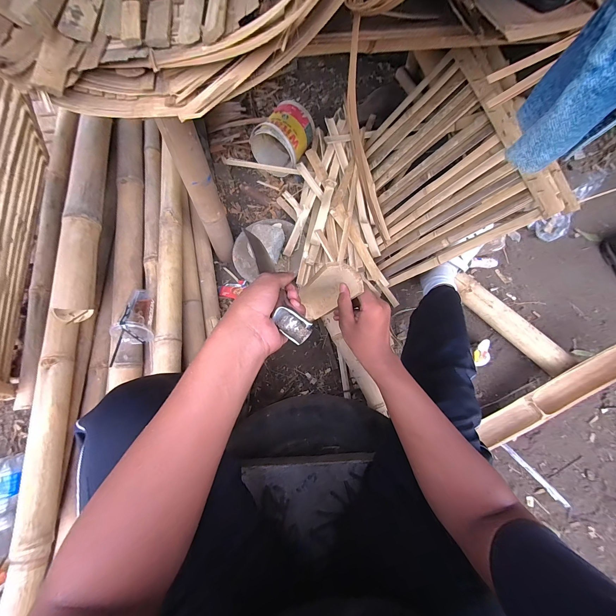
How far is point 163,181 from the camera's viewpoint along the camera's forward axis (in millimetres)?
833

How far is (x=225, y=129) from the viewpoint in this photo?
1093 millimetres

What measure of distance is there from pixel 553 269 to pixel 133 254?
1.337 metres

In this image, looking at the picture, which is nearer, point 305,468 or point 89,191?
point 305,468

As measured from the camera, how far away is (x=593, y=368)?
29.25 inches

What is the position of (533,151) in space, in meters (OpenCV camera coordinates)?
(0.157, -0.109, 0.190)

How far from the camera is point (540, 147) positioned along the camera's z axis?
7.35 inches

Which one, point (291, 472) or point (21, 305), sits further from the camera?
point (21, 305)

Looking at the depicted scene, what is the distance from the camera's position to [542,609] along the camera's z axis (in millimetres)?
249

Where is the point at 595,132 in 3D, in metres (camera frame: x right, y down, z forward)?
(0.206, -0.125, 0.195)

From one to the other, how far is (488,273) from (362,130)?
0.648 metres

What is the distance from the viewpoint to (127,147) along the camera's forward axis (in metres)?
0.880

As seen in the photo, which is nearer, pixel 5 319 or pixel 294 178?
pixel 5 319

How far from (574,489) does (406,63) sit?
5.229 feet

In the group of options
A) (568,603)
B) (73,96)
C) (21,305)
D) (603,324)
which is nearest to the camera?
(568,603)

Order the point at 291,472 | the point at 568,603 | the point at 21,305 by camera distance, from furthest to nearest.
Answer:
the point at 21,305, the point at 291,472, the point at 568,603

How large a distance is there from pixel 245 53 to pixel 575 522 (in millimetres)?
1207

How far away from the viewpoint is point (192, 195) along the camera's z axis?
2.302 ft

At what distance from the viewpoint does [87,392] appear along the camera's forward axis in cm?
70.6

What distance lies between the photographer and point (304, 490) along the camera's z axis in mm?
492

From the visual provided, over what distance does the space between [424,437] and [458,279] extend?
639mm

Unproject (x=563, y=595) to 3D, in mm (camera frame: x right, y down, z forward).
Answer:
(229, 258, 244)

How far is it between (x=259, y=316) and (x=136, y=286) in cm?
64.1
